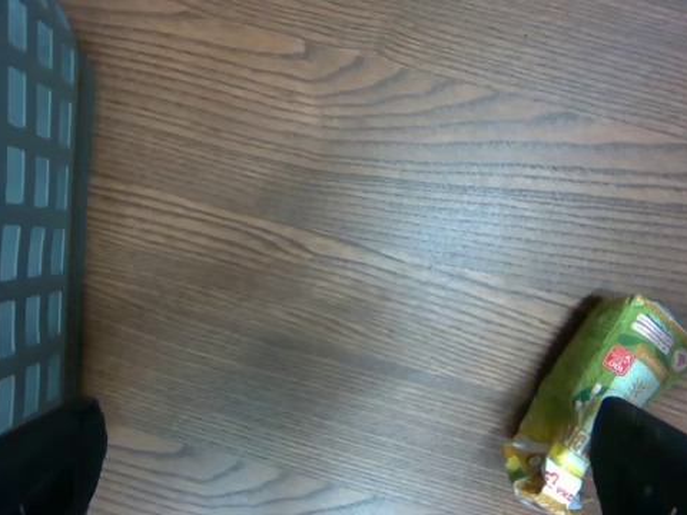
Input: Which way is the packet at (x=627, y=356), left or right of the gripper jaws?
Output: right
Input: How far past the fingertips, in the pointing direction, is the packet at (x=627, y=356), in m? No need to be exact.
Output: approx. 0.14 meters
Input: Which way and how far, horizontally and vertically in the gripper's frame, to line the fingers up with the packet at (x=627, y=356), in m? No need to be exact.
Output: right: 0.16 meters and down: 0.09 meters
